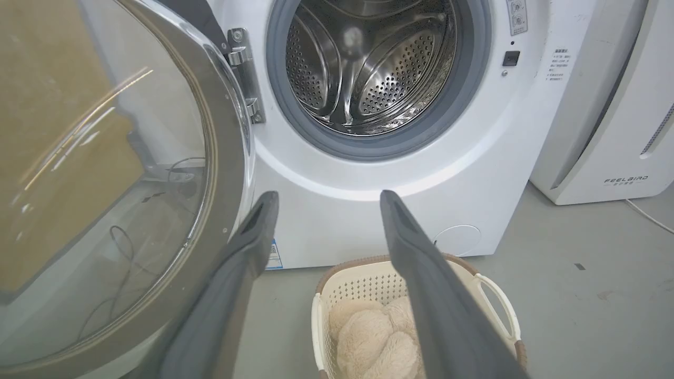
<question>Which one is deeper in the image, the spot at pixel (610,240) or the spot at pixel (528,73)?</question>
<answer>The spot at pixel (610,240), it's more distant.</answer>
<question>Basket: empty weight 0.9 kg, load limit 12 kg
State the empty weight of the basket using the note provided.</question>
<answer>0.9 kg</answer>
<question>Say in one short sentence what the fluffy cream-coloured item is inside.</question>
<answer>The fluffy cream-coloured item is in a pale basket with a brown-trimmed rim.</answer>
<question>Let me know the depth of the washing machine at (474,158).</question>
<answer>Close to 46.9cm.</answer>
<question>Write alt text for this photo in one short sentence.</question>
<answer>A gripper reaches toward an open front-loading washer with a laundry basket on the floor before it.</answer>
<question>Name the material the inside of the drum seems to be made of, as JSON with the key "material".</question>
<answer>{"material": "metal"}</answer>
